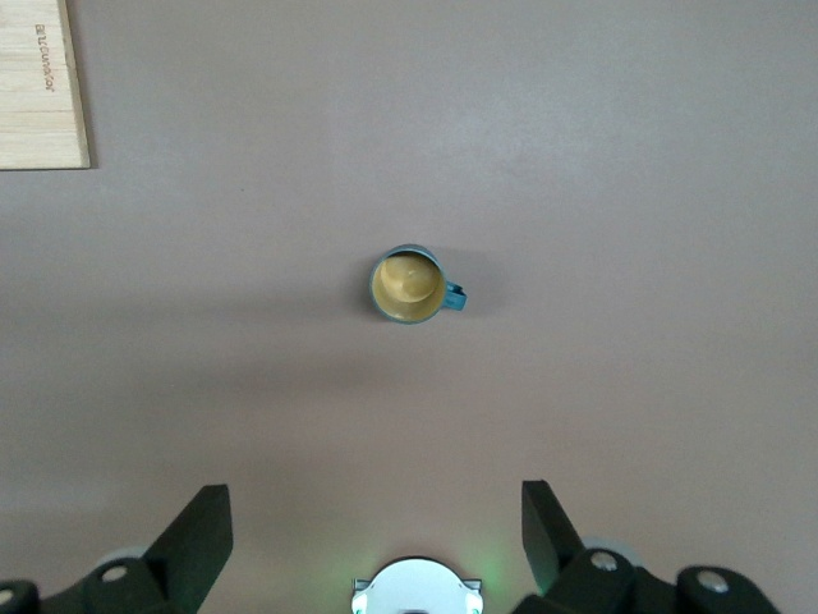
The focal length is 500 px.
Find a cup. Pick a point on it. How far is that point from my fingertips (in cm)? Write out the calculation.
Where the fingertips would meet: at (379, 489), depth ≈ 16.4 cm
Cup: at (410, 288), depth ≈ 61.8 cm
Ahead = object depth − fingertip depth = 61.8 − 16.4 = 45.4 cm
Right of the fingertips ≈ 0.9 cm
Down from the fingertips ≈ -8.5 cm
Total distance = √(ahead² + right² + down²) = √(45.4² + 0.9² + (-8.5)²) = 46.2 cm
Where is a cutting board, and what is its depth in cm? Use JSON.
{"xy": [41, 108], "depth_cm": 56.9}
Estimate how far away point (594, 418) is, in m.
0.654
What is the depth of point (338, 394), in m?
0.656
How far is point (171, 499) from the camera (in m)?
0.696
